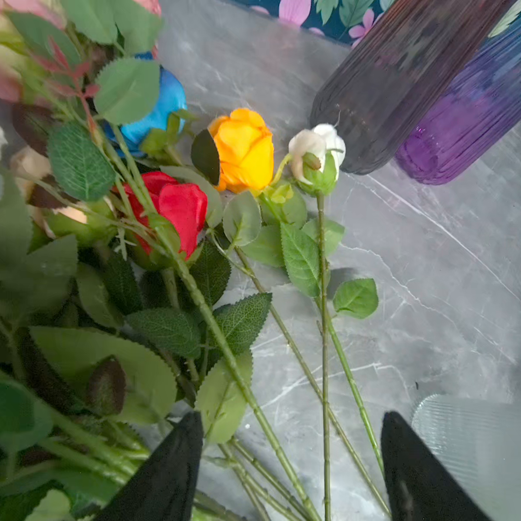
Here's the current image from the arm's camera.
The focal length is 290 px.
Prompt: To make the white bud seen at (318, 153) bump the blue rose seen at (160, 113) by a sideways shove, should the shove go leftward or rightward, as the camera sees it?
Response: Leftward.

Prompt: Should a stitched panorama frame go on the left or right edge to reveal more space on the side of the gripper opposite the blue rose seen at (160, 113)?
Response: Right.

